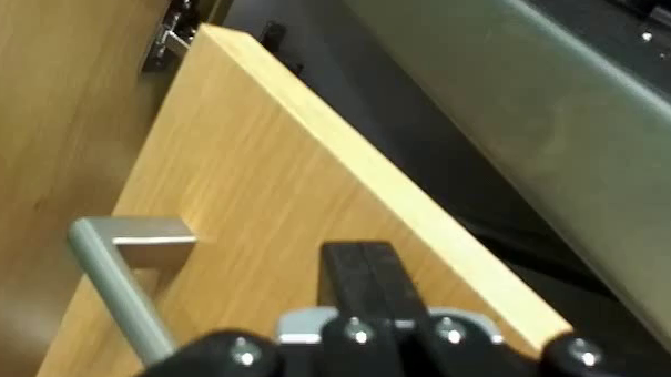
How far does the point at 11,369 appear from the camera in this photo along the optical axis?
0.62 meters

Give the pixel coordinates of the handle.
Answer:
(122, 282)

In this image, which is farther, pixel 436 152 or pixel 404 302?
pixel 436 152

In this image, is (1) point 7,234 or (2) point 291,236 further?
(1) point 7,234

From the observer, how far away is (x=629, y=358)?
12.6cm

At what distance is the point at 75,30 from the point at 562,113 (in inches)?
12.33

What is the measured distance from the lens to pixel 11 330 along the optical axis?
1.925 ft

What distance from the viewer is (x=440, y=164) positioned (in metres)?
0.59

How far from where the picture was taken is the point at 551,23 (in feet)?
0.75

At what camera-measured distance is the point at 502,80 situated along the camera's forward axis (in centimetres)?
23.8

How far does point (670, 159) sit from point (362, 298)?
0.08m

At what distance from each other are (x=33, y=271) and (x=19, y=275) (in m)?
0.01

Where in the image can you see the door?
[254,149]

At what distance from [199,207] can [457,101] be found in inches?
3.29

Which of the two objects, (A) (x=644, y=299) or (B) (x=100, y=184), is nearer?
(A) (x=644, y=299)

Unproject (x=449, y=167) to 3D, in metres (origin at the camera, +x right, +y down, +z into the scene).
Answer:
(0.078, -0.014, 0.591)

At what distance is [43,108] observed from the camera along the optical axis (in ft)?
1.52

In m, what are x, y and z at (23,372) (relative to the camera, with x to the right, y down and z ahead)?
(-0.258, 0.153, 0.642)

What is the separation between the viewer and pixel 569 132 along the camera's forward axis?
0.21 m
